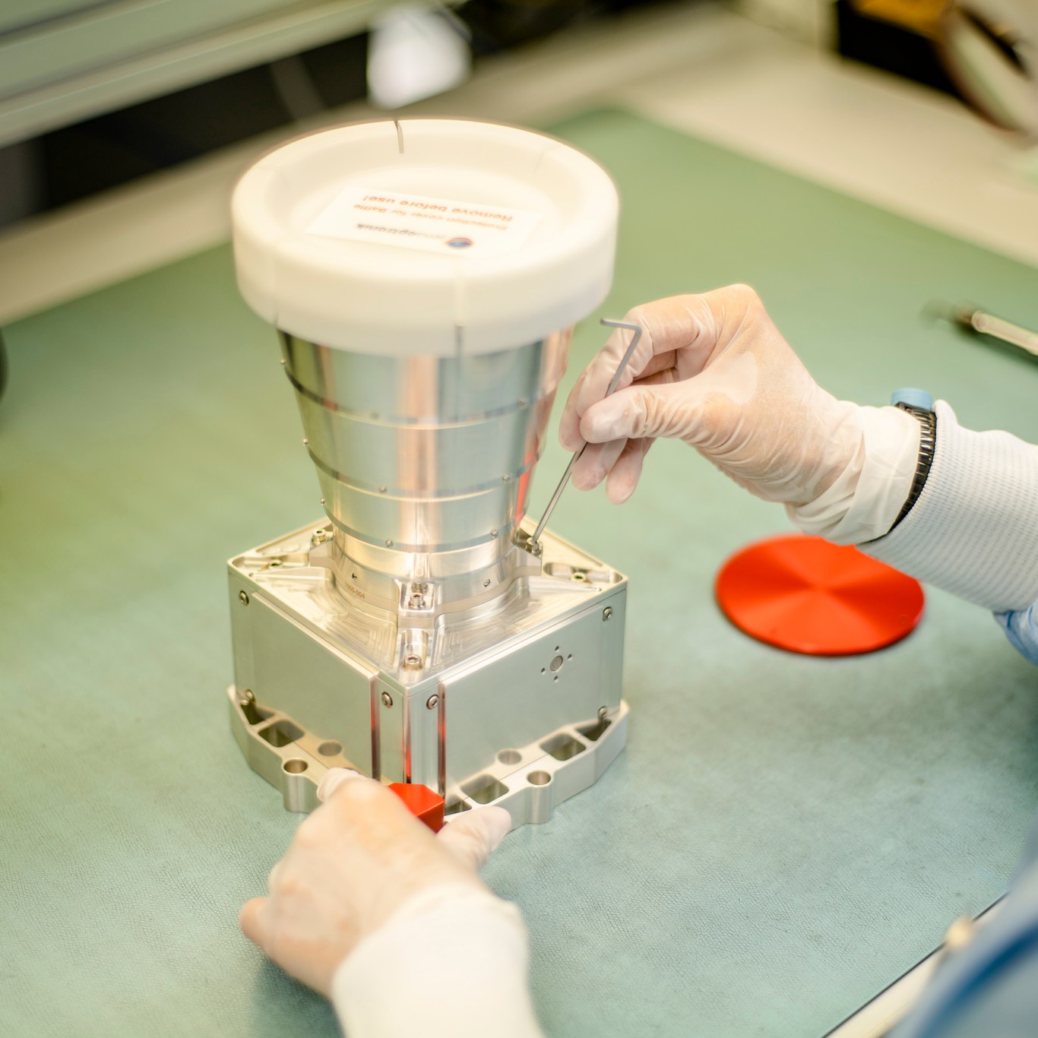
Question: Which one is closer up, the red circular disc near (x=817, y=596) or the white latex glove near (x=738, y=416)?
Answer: The white latex glove

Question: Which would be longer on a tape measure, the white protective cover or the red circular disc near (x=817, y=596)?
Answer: The white protective cover

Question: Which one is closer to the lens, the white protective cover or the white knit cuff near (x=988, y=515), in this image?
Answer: The white protective cover

